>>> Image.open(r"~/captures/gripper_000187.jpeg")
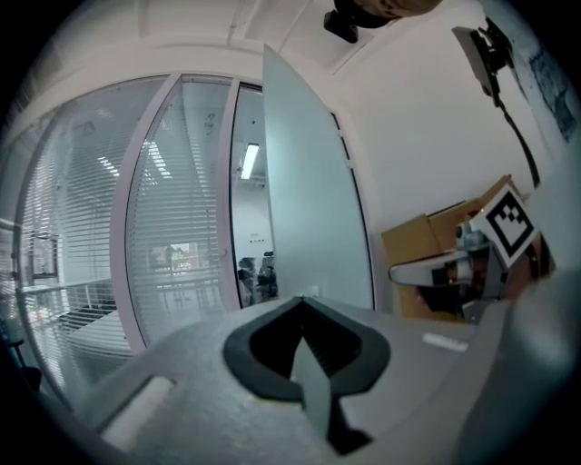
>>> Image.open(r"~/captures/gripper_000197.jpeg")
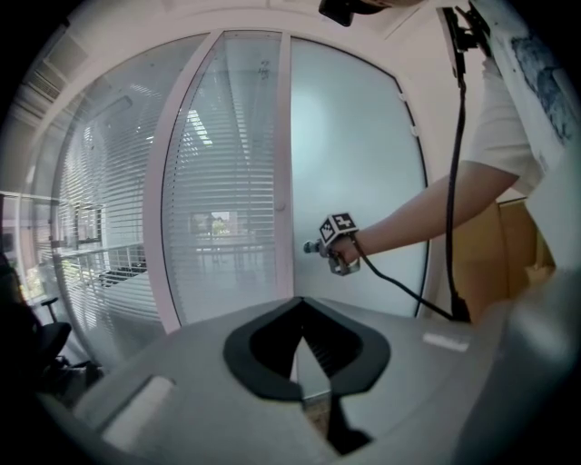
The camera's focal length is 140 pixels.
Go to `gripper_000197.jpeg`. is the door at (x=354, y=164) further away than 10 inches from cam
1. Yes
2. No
1
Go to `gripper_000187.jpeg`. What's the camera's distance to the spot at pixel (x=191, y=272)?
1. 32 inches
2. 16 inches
2
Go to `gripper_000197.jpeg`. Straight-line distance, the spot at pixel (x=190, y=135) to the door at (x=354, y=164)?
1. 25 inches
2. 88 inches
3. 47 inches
1
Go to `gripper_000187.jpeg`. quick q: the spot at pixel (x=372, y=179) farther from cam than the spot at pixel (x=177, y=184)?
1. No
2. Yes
2
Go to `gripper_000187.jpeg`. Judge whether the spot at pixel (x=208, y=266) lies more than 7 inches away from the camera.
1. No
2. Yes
2
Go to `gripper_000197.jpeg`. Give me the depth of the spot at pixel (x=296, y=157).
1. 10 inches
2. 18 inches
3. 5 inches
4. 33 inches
2
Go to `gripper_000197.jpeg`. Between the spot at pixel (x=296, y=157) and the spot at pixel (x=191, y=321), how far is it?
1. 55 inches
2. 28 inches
2
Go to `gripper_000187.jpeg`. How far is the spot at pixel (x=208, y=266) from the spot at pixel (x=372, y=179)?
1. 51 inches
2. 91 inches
1
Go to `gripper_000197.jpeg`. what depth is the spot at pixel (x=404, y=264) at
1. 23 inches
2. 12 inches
1
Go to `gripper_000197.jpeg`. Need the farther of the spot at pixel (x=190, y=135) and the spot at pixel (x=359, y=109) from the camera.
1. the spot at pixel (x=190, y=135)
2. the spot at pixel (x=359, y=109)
2
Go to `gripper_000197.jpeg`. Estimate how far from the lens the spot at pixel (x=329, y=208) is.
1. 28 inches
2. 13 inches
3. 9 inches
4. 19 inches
4
